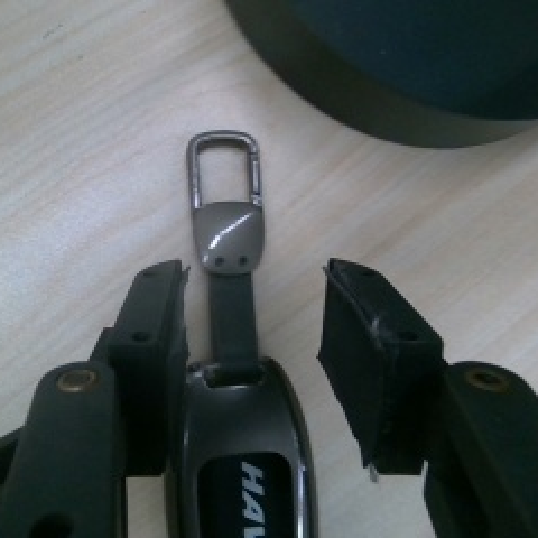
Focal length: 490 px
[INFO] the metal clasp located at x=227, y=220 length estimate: 43 mm.
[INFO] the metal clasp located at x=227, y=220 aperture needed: 20 mm.
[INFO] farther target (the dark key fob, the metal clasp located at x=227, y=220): The metal clasp.
